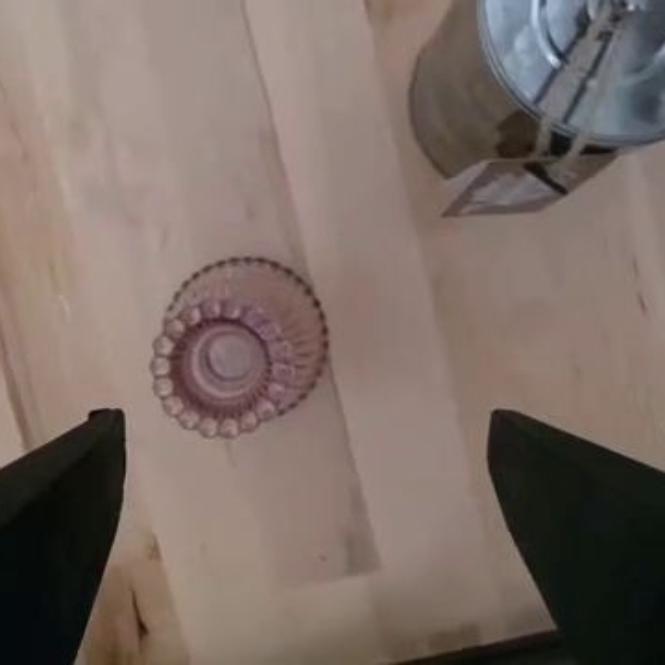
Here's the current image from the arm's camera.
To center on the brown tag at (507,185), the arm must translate right.
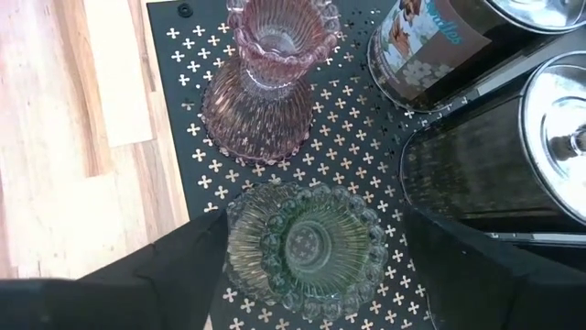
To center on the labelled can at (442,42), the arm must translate right.
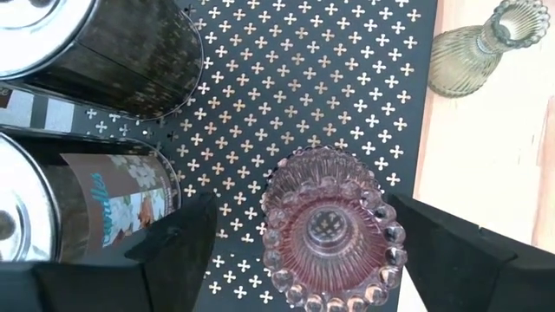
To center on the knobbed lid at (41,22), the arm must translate left.
